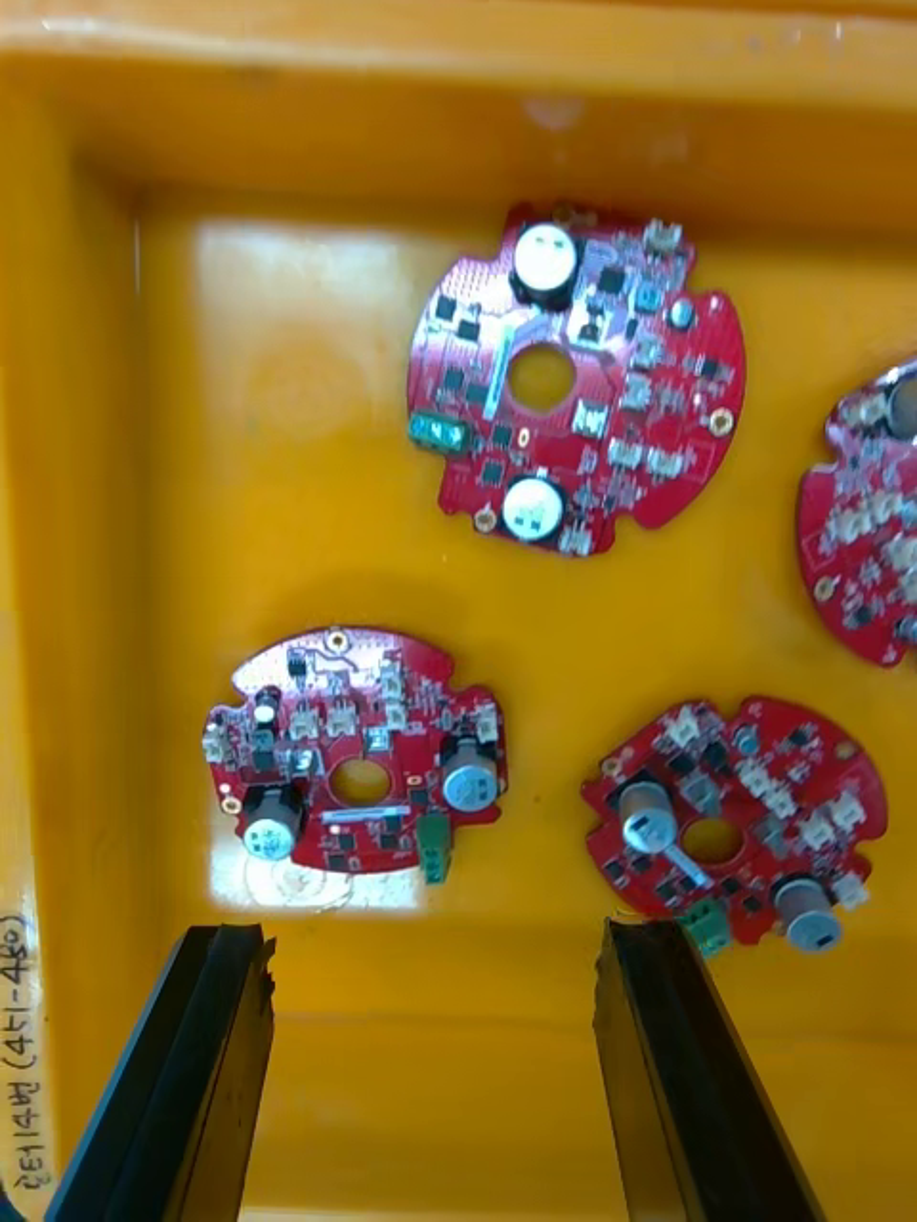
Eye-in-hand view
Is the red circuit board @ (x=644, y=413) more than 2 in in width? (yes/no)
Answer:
yes
